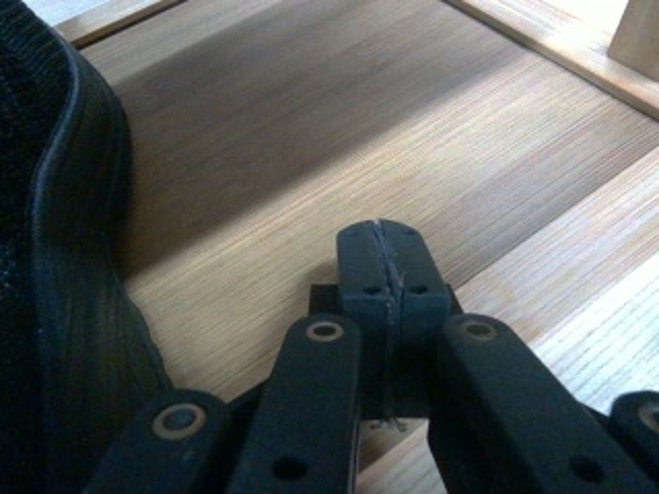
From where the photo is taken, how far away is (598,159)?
0.127m

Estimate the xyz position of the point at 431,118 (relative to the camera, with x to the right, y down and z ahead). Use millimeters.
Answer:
(33, -42, 146)

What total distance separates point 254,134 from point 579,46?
11.3 cm

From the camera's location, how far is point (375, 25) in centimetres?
17.7

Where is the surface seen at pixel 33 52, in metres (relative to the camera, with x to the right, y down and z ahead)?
(-0.087, -0.057, 0.132)

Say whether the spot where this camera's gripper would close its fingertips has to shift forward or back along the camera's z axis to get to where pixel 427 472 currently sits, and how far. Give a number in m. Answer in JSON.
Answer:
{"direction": "back", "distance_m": 0.029}

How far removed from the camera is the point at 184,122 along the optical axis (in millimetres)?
163

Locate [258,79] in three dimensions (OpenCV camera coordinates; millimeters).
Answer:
(-27, -64, 170)

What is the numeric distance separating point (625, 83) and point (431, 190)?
0.070 m

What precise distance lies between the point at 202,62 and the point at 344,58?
5.9cm

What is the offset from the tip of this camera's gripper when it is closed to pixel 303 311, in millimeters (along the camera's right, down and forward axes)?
(-17, 9, 3)

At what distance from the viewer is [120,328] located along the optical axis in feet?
0.329

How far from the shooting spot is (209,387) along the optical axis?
10.9 cm

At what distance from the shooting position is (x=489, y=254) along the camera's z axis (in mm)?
117

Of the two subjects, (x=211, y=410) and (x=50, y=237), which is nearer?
(x=211, y=410)

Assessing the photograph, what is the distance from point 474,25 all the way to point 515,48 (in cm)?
2.0

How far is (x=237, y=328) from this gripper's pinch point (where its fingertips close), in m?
0.037

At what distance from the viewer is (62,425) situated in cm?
6.8

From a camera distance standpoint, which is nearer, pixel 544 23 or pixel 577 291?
pixel 577 291

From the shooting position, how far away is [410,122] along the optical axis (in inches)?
5.75

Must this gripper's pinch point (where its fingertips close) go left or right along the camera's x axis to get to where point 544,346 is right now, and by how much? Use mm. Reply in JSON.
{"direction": "right", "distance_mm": 40}

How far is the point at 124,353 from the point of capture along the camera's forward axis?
0.089 m

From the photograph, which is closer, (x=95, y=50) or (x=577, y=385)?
(x=577, y=385)

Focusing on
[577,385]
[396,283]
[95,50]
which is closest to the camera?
[396,283]

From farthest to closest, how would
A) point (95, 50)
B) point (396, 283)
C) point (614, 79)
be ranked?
point (95, 50) → point (614, 79) → point (396, 283)

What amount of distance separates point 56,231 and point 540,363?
0.314 feet

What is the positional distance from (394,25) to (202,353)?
14.2 centimetres
